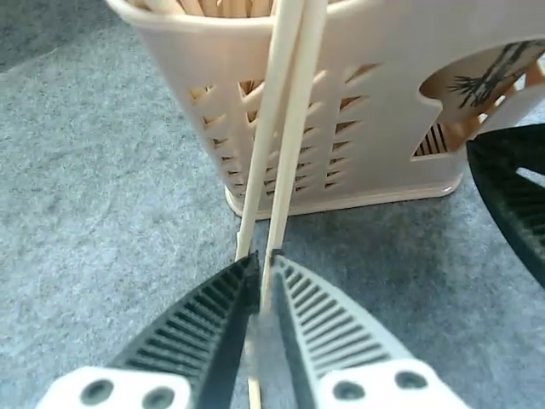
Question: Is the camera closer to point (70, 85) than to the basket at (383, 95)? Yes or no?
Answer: no

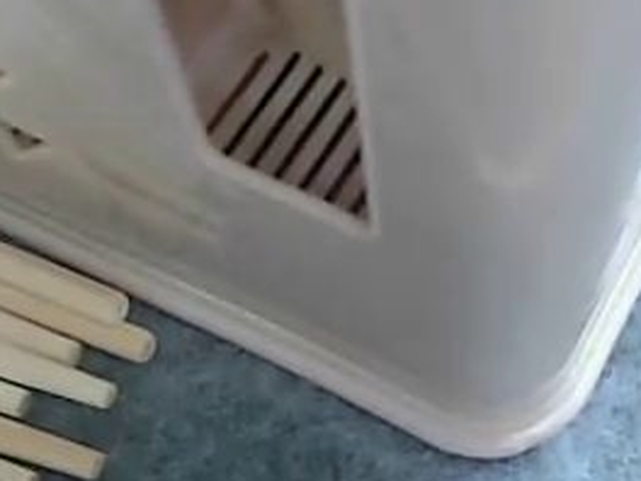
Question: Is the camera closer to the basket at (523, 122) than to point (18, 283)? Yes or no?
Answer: yes

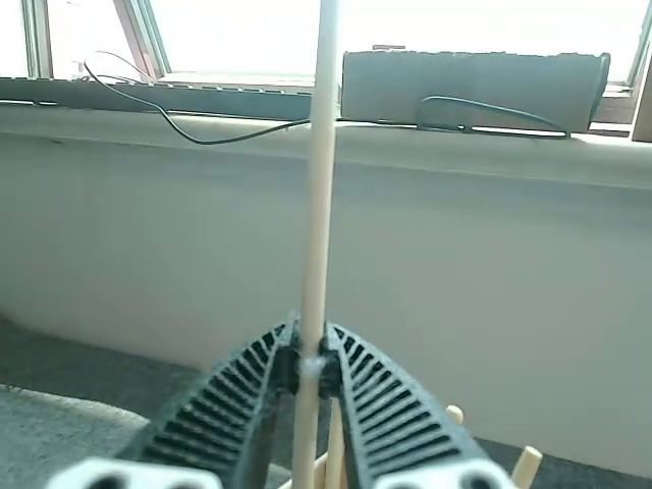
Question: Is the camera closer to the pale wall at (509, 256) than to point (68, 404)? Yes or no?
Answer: yes

